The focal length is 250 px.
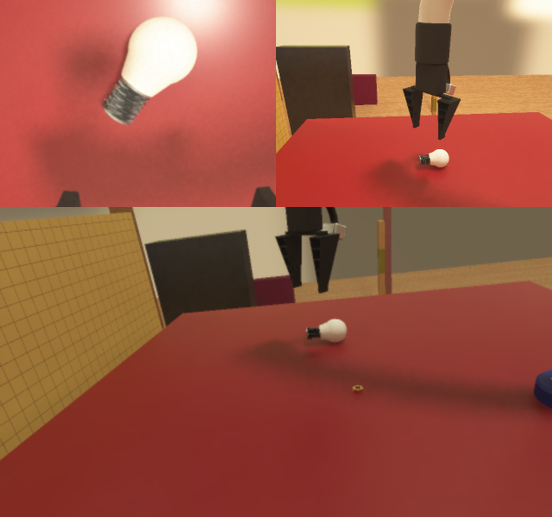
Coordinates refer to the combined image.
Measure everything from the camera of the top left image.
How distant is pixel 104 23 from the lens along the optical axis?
18.0cm

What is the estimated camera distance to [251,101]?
0.630ft

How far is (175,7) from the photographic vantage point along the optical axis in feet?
0.571

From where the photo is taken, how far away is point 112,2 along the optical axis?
0.175 metres

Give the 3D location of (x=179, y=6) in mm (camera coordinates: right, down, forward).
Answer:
(30, -72, 174)

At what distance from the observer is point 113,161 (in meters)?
0.212

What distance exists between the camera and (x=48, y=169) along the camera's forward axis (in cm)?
21.8

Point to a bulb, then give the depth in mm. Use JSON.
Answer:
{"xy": [150, 66], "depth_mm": 146}

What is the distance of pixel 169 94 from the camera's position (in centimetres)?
19.3

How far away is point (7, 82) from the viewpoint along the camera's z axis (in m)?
0.195

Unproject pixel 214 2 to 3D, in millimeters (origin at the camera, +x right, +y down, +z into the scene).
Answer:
(57, -76, 171)
